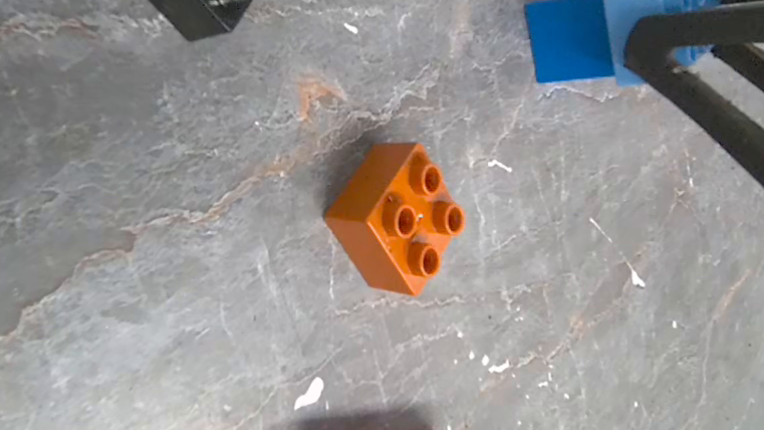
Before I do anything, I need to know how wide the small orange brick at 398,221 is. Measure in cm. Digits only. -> 3.6
